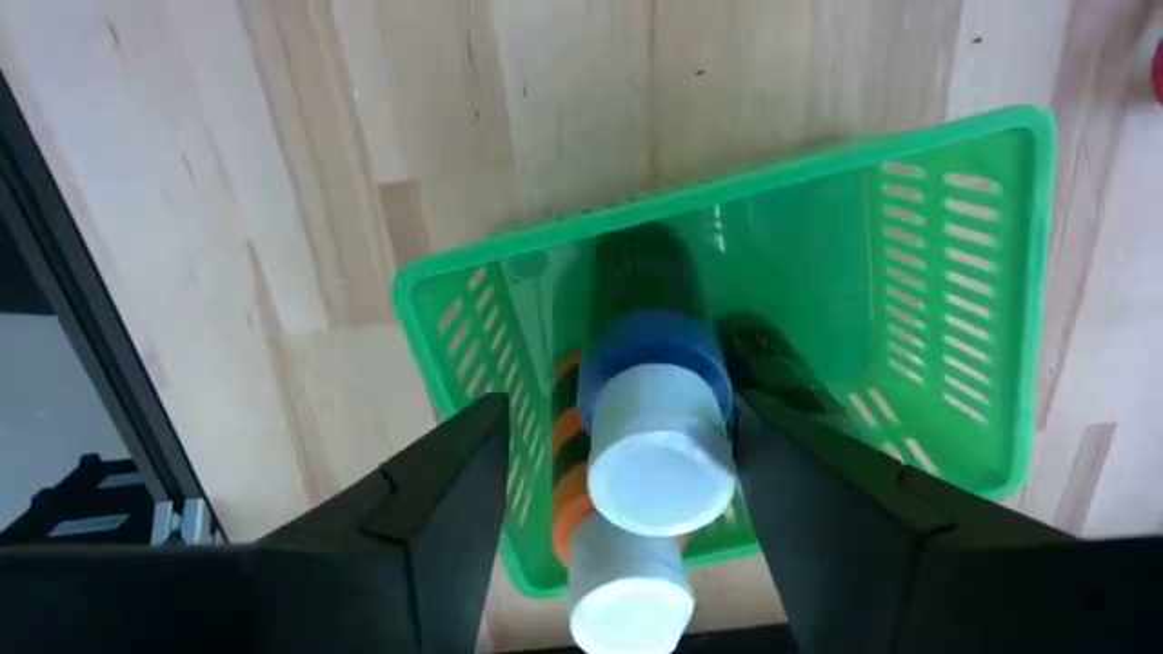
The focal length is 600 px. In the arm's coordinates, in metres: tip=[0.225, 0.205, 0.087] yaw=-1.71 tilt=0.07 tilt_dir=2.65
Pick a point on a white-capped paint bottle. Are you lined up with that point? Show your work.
White-capped paint bottle: at (658, 469)
Spot straight below the gripper: (633, 426)
Error right in the image ≈ 0.005 m
Error up in the image ≈ -0.004 m
Image right, in the arm's axes = (cos(yaw), sin(yaw)) = (cos(-1.71), sin(-1.71)) = (-0.139, -0.990)
Image up, in the arm's axes = (-sin(yaw), cos(yaw)) = (0.990, -0.139)
Move = error right × image right + error up × image up = 0.005 × (-0.139, -0.990) + (-0.004) × (0.990, -0.139) = (-0.005, -0.004) m
Target = tip + move = (0.225, 0.205) + (-0.005, -0.004) = (0.220, 0.201) m
Distance to move = √((-0.005)² + (-0.004)²) = 0.006 m
Lined up (within 0.02 m)? 0.006 < 0.02, so yes
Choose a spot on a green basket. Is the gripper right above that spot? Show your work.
Green basket: at (991, 309)
Spot straight below the gripper: (633, 426)
Error right in the image ≈ 0.100 m
Error up in the image ≈ 0.001 m
Image right, in the arm's axes = (cos(yaw), sin(yaw)) = (cos(-1.71), sin(-1.71)) = (-0.139, -0.990)
Image up, in the arm's axes = (-sin(yaw), cos(yaw)) = (0.990, -0.139)
Move = error right × image right + error up × image up = 0.100 × (-0.139, -0.990) + 0.001 × (0.990, -0.139) = (-0.013, -0.099) m
Target = tip + move = (0.225, 0.205) + (-0.013, -0.099) = (0.212, 0.106) m
Distance to move = √((-0.013)² + (-0.099)²) = 0.100 m
Lined up (within 0.02 m)? 0.100 ≥ 0.02, so no
